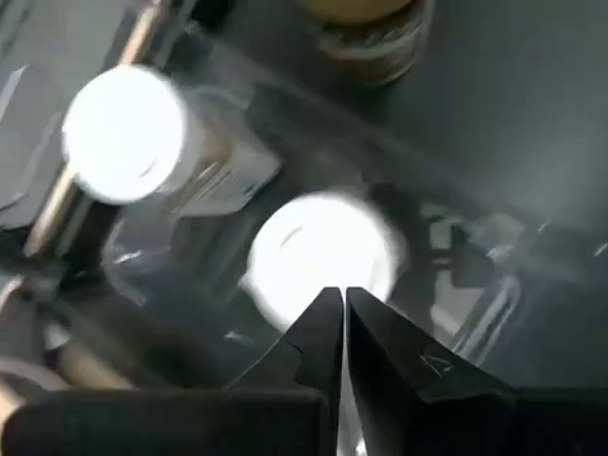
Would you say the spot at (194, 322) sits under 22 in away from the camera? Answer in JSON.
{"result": true}
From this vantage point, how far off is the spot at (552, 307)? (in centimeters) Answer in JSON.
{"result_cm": 21.5}
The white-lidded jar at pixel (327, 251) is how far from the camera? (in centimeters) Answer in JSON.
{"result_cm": 12.6}
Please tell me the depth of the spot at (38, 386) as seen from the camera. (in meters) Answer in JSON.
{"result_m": 0.260}
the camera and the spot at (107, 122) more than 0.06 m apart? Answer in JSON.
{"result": true}
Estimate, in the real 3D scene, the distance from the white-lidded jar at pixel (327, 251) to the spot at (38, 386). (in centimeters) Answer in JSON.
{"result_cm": 24.2}
